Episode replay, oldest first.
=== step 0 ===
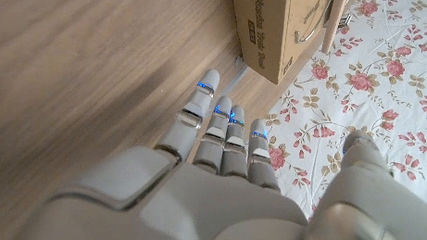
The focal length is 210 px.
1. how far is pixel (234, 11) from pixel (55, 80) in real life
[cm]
About 17.6 centimeters
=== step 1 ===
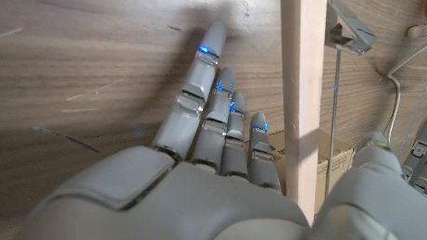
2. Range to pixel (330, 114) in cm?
About 27.8 centimeters
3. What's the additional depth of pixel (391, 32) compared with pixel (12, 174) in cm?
About 13.4 centimeters
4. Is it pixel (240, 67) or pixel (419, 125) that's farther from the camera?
Pixel (419, 125)
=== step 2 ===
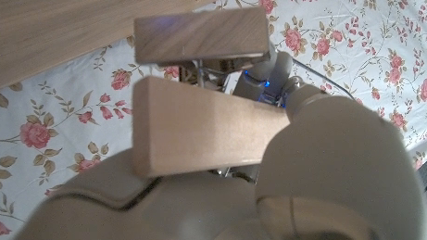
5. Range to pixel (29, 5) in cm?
About 26.9 centimeters
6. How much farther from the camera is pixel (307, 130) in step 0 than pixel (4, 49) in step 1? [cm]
40.4 centimeters
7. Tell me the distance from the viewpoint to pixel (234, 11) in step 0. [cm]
About 23.7 centimeters
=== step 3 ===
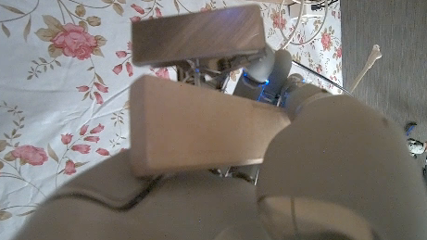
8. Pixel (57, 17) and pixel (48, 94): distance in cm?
About 12.2 centimeters
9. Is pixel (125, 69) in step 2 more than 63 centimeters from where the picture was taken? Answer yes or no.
No
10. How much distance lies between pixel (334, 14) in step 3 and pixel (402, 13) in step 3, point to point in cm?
About 104.0 centimeters
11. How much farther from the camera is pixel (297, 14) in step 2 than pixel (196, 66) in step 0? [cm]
34.8 centimeters
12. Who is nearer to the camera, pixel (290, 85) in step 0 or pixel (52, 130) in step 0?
Pixel (52, 130) in step 0
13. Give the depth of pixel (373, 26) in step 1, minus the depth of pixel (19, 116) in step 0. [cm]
11.4 centimeters
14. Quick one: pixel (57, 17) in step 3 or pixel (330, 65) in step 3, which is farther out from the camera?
Pixel (330, 65) in step 3
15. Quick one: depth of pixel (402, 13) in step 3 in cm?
About 136.5 centimeters
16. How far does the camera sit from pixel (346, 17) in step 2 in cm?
About 62.4 centimeters
